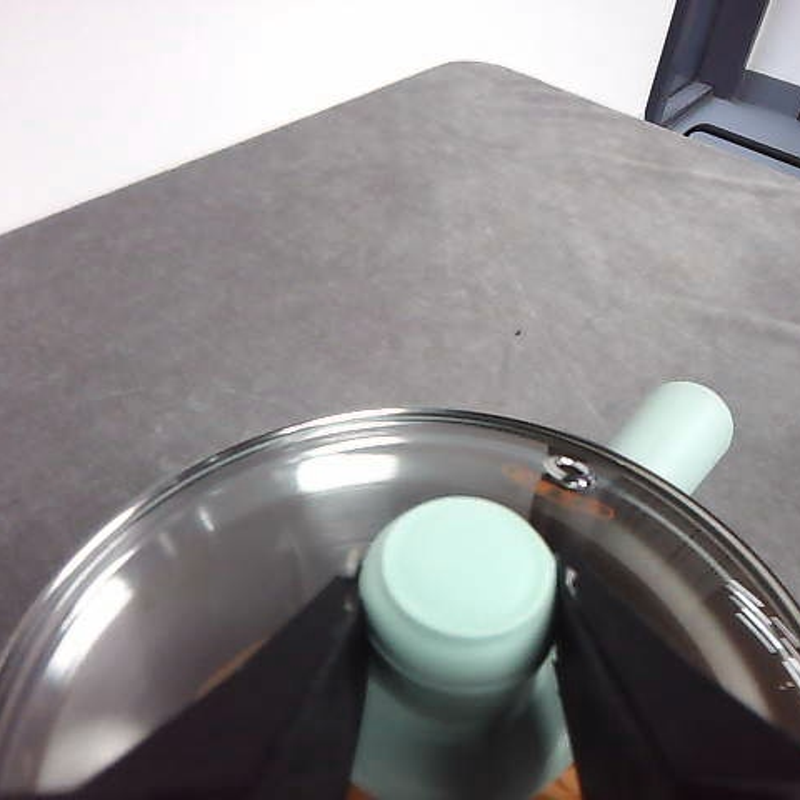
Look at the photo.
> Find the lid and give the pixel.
(250, 552)
